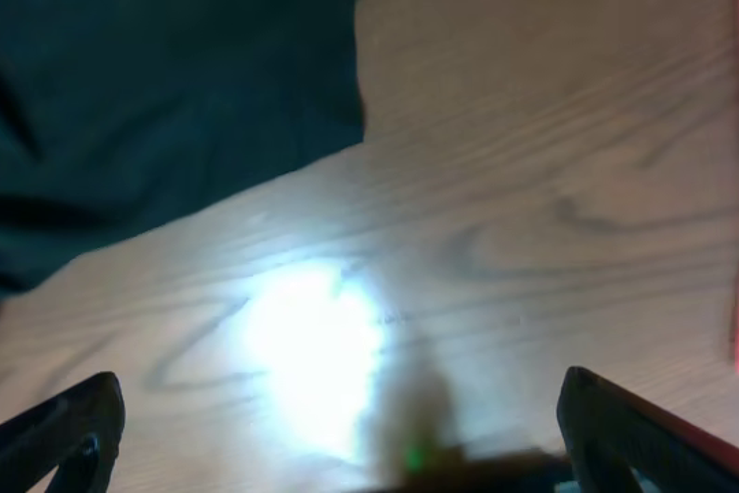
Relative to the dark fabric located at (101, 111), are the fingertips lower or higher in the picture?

lower

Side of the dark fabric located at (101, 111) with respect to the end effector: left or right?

left

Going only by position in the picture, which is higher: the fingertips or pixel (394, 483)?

the fingertips

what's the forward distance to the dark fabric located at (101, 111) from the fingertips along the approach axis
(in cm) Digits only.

20.2

